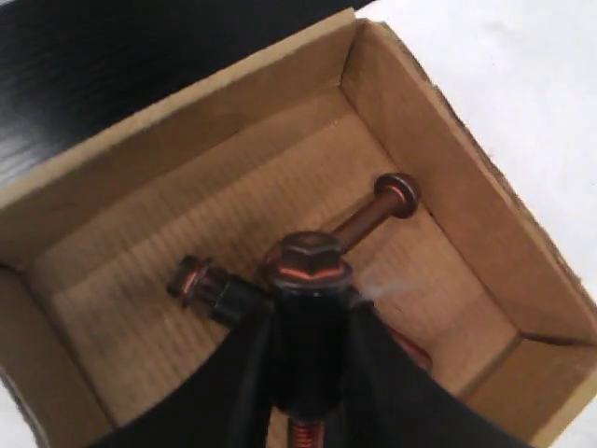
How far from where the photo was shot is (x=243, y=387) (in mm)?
77

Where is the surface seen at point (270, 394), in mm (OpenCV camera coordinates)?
(-6, 42, 103)

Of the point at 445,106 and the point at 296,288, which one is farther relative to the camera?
the point at 445,106

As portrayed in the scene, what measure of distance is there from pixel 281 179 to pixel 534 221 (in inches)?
3.80

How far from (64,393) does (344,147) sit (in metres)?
0.135

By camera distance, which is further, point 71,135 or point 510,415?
point 71,135

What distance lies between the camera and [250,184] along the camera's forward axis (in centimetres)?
18.8

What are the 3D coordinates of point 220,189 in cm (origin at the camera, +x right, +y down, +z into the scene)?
(-3.2, -0.6, 18.5)

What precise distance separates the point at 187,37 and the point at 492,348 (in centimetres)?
18.3

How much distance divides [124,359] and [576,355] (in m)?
0.159

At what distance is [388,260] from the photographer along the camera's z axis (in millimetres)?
191

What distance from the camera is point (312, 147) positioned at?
0.196 meters

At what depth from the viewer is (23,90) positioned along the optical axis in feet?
0.596

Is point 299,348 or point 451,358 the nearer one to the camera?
point 299,348

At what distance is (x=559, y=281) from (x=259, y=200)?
114 mm

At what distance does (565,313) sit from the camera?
16.9 centimetres

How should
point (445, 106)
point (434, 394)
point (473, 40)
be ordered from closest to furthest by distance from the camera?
point (434, 394) → point (445, 106) → point (473, 40)

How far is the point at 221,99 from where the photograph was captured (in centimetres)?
15.8

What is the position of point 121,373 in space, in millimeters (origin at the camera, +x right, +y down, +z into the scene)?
(-62, 59, 162)

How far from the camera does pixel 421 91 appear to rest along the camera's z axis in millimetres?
172

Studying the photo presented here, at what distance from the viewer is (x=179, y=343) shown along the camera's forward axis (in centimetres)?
16.8

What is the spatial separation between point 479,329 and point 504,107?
0.346 ft

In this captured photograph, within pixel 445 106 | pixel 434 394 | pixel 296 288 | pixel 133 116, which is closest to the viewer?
pixel 434 394
